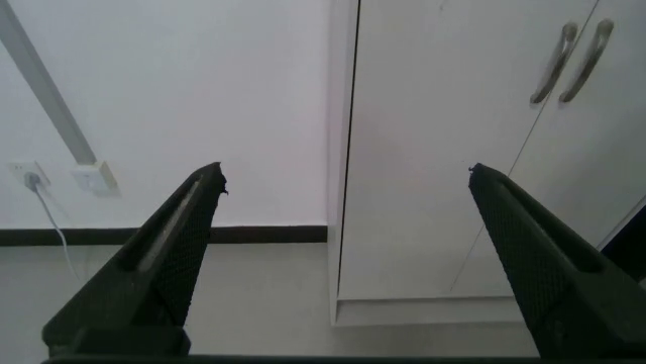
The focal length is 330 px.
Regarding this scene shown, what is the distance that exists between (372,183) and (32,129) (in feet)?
2.037

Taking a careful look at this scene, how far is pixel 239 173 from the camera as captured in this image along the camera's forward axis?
2.196 feet

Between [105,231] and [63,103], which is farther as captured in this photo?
[105,231]

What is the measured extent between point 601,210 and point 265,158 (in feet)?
1.797

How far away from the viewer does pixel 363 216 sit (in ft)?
1.476

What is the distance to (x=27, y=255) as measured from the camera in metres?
0.760

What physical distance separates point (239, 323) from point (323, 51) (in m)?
0.551

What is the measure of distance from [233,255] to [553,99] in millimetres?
681

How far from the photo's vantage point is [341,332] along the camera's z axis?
67.9 centimetres

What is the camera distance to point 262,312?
2.283 ft

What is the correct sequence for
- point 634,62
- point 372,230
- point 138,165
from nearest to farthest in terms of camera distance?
point 634,62 → point 372,230 → point 138,165

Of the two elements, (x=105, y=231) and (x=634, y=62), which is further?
(x=105, y=231)

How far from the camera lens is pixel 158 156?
0.634 m

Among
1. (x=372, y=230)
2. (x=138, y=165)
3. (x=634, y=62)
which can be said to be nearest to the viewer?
(x=634, y=62)

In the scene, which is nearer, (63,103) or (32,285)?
(63,103)

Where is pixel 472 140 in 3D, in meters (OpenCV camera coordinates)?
(0.173, -0.053, 0.373)

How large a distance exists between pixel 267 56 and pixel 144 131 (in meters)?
0.272

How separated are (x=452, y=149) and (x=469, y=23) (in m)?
0.137

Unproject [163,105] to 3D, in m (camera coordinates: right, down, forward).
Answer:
(-0.276, -0.142, 0.571)

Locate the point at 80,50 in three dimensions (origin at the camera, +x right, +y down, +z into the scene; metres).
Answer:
(-0.377, -0.214, 0.509)

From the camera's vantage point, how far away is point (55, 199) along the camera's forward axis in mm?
691

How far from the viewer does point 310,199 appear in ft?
2.388

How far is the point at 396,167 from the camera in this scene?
15.51 inches
